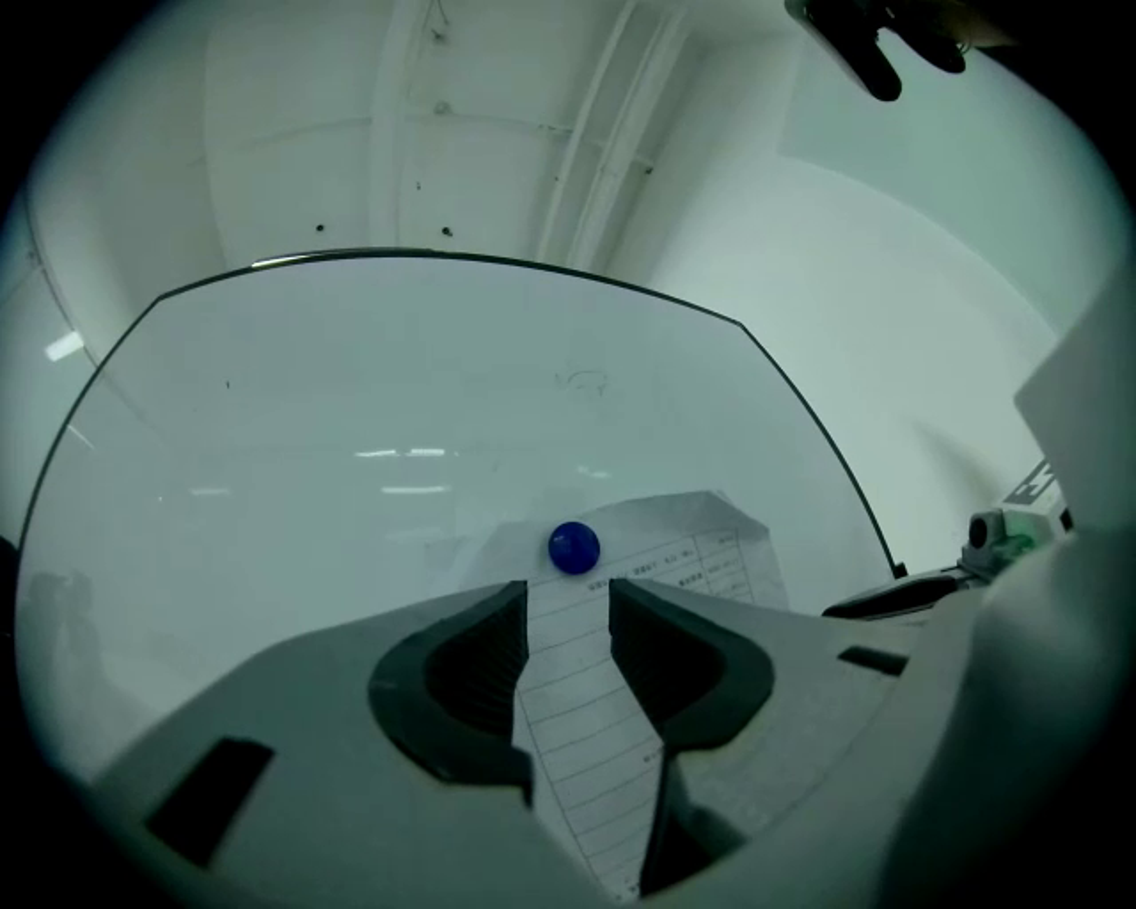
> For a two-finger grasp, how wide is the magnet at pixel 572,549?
2.8 cm.
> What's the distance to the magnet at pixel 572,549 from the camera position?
13.9 cm.
